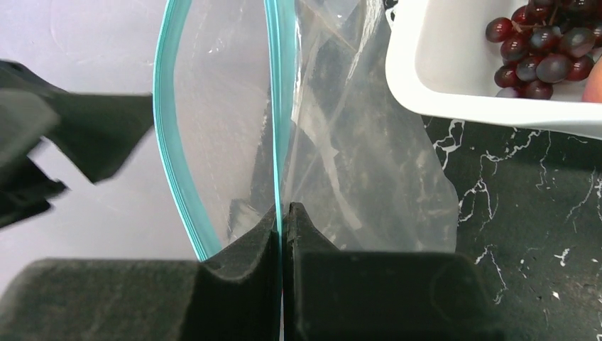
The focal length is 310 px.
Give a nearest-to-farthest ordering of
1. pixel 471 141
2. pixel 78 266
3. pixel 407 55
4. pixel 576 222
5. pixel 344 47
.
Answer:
pixel 78 266 < pixel 407 55 < pixel 576 222 < pixel 471 141 < pixel 344 47

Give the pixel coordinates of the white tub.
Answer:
(440, 78)

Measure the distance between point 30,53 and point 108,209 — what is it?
0.258 meters

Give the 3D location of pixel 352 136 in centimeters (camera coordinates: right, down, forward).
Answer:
(5.4, -3.9, 32.7)

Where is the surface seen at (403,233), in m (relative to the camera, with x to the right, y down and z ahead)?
(0.106, 0.062, 0.319)

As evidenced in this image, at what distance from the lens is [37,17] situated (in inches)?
16.06

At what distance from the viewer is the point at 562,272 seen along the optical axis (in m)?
0.265

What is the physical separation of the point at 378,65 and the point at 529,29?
0.134 meters

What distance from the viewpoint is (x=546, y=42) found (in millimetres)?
234

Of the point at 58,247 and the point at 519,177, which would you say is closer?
the point at 519,177

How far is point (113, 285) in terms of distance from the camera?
0.032 m

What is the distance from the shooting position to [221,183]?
60.4cm

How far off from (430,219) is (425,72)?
169 millimetres

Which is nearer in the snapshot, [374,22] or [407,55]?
[407,55]

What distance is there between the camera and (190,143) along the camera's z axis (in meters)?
0.558

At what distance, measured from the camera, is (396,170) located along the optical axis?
0.322m

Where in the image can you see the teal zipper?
(164, 142)

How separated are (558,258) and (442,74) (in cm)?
19.2

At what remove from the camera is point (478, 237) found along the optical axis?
31.7 cm
